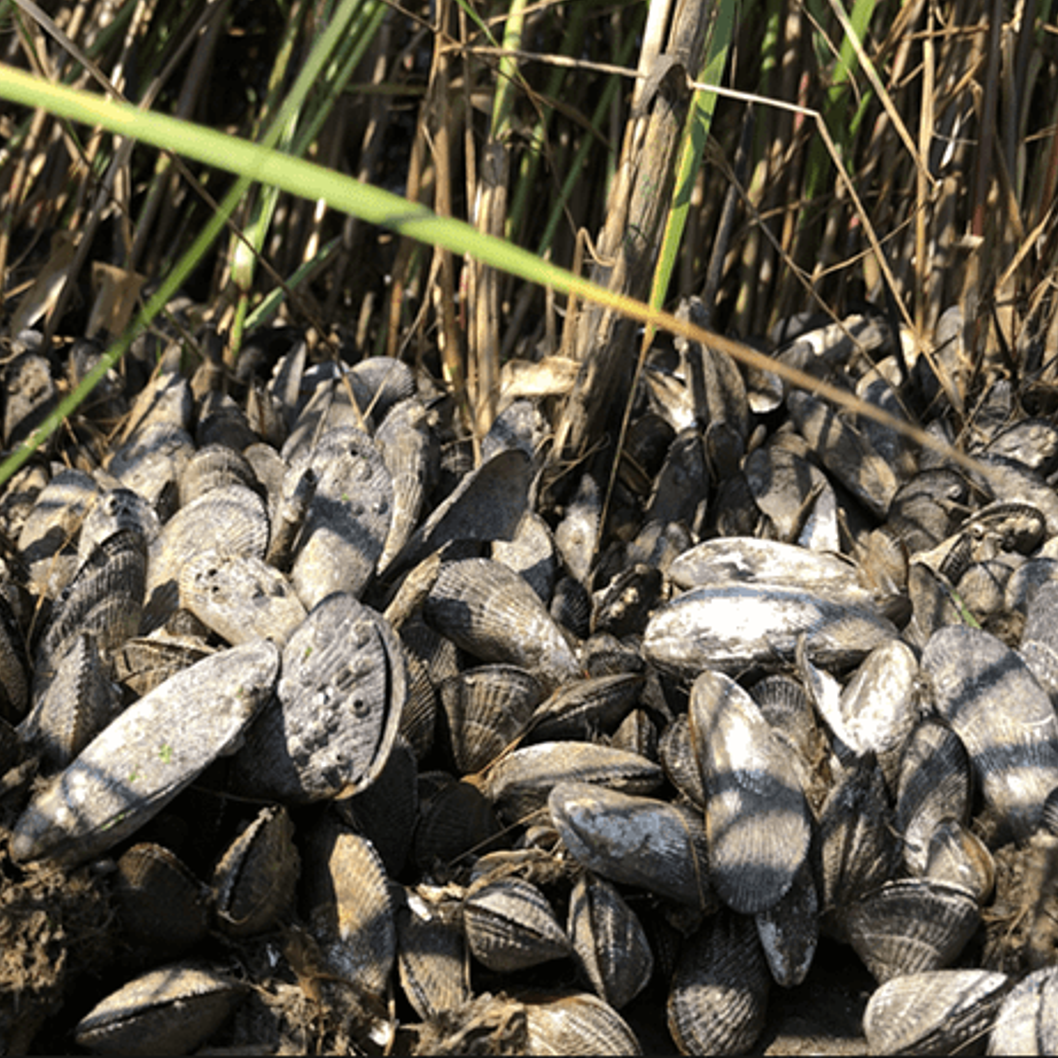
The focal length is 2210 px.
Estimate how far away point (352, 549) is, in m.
0.623
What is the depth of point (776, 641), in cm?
60.6
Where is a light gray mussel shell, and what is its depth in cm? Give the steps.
Position in the image: (148, 756)
Edges: (17, 859), (276, 650)
Span in the image = √((276 - 17)² + (859 - 650)²) = 333 px
Physical span ≈ 8.0 cm
Distance = focal length × physical span / span in the image = 2210 × 8.0 / 333 = 53.1 cm
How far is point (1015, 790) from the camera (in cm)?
56.4
